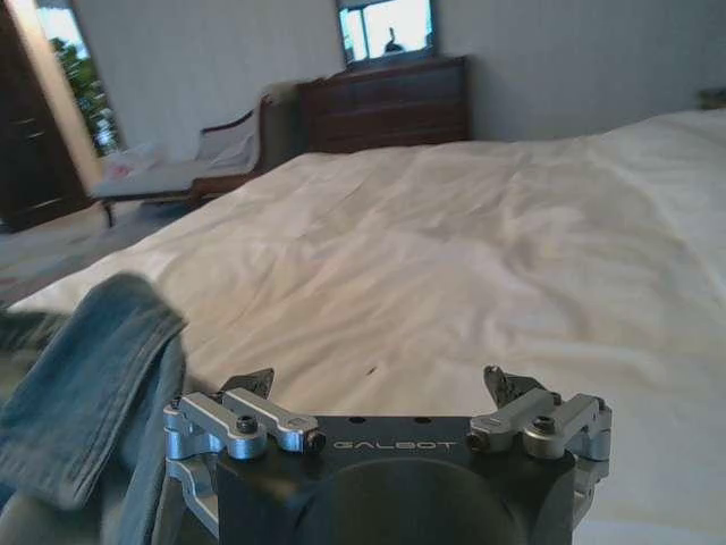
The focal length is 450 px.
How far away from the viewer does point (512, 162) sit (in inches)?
47.43

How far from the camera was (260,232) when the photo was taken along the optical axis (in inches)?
36.66

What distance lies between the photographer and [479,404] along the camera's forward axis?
0.398 meters

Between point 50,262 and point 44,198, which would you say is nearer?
point 50,262

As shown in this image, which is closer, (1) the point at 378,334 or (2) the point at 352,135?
(1) the point at 378,334

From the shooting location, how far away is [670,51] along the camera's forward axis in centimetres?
272.2

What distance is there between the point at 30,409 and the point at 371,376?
1.008 ft

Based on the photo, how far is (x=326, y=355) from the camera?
0.525 meters

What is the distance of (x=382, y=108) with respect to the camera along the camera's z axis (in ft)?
9.562

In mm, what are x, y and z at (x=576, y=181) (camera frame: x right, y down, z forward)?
(476, -205, 958)

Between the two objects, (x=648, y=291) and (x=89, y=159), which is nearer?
(x=648, y=291)

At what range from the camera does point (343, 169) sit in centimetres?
134.5

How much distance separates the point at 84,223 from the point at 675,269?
459.8 centimetres

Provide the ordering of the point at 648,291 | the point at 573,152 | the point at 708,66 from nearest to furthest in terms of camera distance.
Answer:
1. the point at 648,291
2. the point at 573,152
3. the point at 708,66

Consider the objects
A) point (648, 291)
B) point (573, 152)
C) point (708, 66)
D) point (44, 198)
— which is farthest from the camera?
point (44, 198)

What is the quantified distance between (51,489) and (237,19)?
12.767 feet

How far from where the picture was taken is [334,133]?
3.084m

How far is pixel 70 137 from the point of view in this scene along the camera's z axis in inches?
179.40

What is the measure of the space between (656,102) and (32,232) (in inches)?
201.46

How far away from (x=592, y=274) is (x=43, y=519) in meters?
0.567

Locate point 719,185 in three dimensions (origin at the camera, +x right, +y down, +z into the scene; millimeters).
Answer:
(521, -129, 632)

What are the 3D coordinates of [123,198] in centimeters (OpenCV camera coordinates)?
(-188.3, -62.0, 354.5)

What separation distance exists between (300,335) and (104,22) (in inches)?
172.09
